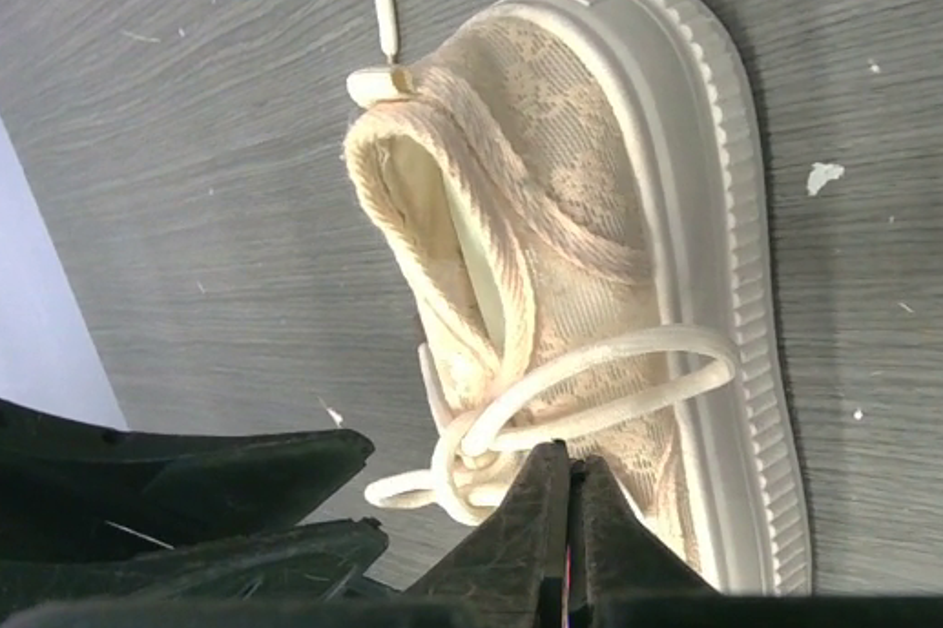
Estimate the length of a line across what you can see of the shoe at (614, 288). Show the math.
Real span ≈ 9.0 cm
Endpoints: (417, 301), (768, 278)
Apparent span = √((768 − 417)² + (301 − 278)²) = 352 px
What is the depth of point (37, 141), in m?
0.51
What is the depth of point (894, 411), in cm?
20.3
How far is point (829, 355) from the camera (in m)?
0.21
